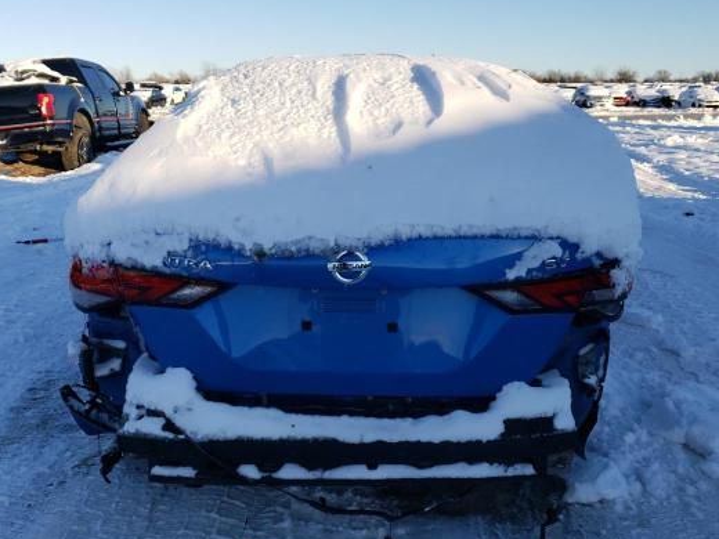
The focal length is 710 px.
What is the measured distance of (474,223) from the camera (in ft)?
7.16

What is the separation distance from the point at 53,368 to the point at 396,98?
260 centimetres

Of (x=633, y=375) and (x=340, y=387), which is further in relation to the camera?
(x=633, y=375)

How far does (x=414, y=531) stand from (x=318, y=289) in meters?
1.09

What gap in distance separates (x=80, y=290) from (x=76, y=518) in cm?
95

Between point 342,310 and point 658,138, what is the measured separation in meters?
20.5

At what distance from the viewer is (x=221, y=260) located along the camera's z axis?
214cm

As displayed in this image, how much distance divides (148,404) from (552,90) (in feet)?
7.82

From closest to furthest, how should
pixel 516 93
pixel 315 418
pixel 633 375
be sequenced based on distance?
pixel 315 418
pixel 516 93
pixel 633 375

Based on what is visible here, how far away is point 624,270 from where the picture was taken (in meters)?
2.35

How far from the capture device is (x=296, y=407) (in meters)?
2.27

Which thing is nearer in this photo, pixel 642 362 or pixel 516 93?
pixel 516 93

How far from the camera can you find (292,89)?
9.78ft

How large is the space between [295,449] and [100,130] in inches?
490

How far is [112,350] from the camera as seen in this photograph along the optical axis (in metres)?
2.42

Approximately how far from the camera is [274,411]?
7.30 ft

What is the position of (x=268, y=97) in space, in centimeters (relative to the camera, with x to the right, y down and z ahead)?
(-37, -70, 291)

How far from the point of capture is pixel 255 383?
225cm

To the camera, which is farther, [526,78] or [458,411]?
[526,78]

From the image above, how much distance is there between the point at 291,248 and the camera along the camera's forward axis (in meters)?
2.12

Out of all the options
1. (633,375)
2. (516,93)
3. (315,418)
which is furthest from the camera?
(633,375)

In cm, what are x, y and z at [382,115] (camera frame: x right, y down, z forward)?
(9, -58, 270)

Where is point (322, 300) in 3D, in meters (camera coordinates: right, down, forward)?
(-0.11, 0.10, 2.17)
